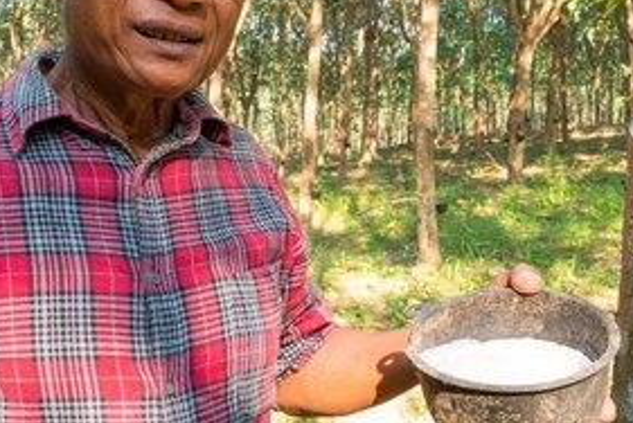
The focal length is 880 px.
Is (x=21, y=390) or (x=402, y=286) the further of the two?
(x=402, y=286)

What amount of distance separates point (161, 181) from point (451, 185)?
13628mm

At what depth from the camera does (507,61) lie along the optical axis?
29541mm

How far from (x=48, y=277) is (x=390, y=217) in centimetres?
1097

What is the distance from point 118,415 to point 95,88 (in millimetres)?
523

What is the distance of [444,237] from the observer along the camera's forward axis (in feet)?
33.6

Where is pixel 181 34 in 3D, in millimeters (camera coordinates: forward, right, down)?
(1338, -211, -275)

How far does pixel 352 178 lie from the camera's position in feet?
58.0

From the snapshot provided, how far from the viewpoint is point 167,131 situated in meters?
1.51

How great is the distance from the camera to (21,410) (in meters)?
1.18

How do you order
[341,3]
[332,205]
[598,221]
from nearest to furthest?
[598,221]
[332,205]
[341,3]

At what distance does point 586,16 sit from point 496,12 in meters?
8.75

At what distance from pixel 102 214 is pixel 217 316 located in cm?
25

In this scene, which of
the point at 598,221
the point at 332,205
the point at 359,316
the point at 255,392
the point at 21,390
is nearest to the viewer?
the point at 21,390

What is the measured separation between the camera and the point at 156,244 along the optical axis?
4.43 ft

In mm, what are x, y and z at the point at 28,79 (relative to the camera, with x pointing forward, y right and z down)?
(1340, -456, -208)

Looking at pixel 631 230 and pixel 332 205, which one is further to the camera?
pixel 332 205

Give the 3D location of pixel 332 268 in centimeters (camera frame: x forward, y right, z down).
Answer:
(867, 14, 56)

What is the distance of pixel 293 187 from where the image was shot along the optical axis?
16.4 m

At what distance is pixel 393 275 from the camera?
816 centimetres

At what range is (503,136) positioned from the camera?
29086mm

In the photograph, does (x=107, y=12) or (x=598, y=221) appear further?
(x=598, y=221)

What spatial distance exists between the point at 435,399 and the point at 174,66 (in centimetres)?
65
